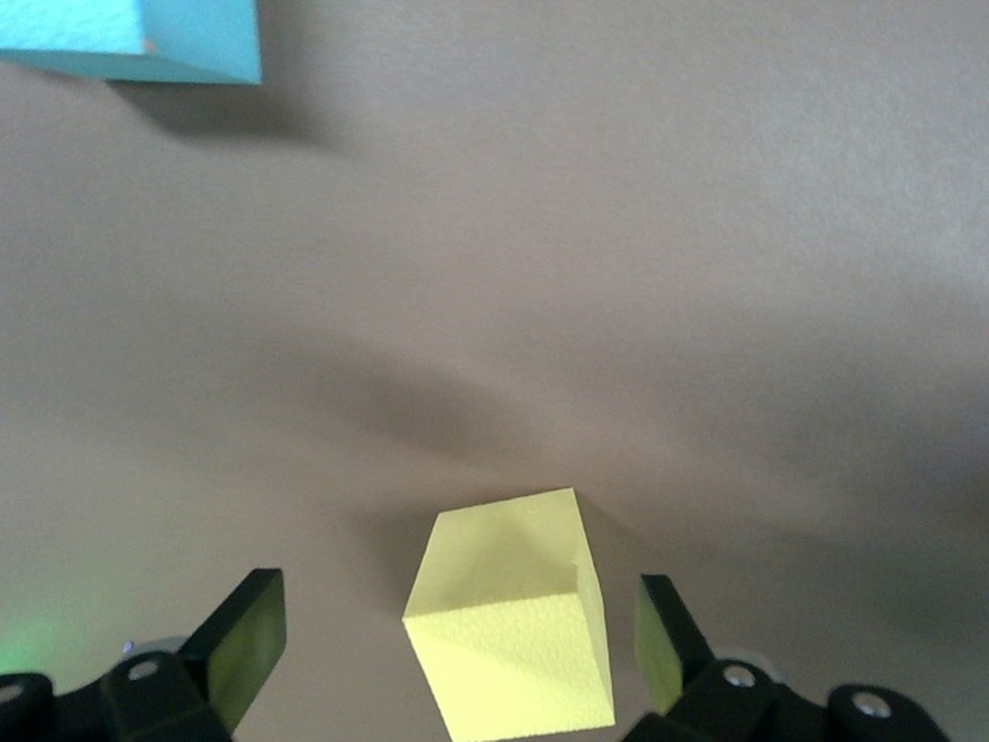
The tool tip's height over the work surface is 8.5 centimetres.
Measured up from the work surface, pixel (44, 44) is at 6.1 centimetres.
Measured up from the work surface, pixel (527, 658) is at 6.3 centimetres.
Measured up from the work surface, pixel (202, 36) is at 3.3 centimetres.
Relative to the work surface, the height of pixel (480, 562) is 3.8 centimetres.
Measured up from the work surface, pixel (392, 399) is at 0.0 centimetres.
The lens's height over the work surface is 21.7 centimetres.
